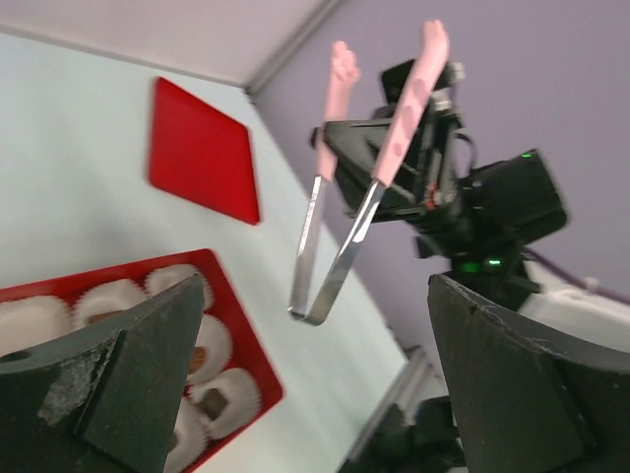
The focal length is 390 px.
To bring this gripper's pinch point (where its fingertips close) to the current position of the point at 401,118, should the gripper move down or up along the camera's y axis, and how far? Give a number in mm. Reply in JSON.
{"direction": "up", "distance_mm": 83}

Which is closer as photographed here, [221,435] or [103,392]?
[103,392]

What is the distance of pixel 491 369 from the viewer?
0.094 meters

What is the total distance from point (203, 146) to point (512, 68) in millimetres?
562

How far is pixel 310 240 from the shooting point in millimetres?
214

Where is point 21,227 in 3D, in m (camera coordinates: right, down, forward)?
(-0.294, -0.012, 0.377)

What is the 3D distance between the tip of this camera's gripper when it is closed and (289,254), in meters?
0.534

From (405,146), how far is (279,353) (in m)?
0.409

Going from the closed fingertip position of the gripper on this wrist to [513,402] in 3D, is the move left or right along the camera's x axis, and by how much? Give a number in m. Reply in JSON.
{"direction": "right", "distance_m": 0.045}

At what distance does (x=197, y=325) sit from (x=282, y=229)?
1.839 ft

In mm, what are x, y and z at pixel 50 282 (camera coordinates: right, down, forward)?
(-231, 37, 329)

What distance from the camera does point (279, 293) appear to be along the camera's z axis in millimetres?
608

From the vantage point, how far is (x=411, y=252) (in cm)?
82.9

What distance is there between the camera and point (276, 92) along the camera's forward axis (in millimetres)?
909

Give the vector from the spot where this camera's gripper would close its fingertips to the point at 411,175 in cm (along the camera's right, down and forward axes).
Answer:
(6.7, -6.2, 12.0)

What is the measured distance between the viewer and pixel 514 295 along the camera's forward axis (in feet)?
1.120

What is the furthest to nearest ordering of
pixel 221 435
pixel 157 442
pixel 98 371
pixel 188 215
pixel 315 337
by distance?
pixel 315 337 > pixel 188 215 > pixel 221 435 > pixel 157 442 > pixel 98 371

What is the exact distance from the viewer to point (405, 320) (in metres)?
0.864

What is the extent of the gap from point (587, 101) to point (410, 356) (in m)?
0.574

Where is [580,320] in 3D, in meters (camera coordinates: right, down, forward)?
(0.242, 0.075, 0.352)

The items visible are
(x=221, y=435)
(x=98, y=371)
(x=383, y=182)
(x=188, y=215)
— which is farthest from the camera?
(x=188, y=215)

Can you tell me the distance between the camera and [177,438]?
1.216 feet

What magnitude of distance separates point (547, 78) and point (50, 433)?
31.56 inches

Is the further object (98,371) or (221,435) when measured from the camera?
(221,435)

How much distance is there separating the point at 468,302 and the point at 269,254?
542 mm

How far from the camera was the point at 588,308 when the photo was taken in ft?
1.138

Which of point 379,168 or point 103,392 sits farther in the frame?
point 379,168
